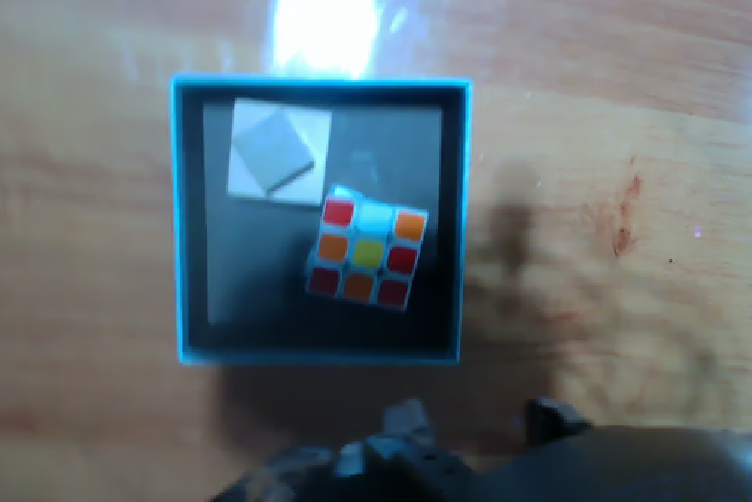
Measure the width of the puzzle cube at pixel (365, 255) from the image.
A: 5.4 centimeters
B: 22.1 centimeters
C: 13.8 centimeters
D: 8.6 centimeters

A: 5.4 centimeters

depth from camera for the puzzle cube at pixel (365, 255)
A: 14.6 centimeters
B: 35.1 centimeters
C: 9.4 centimeters
D: 22.6 centimeters

B: 35.1 centimeters

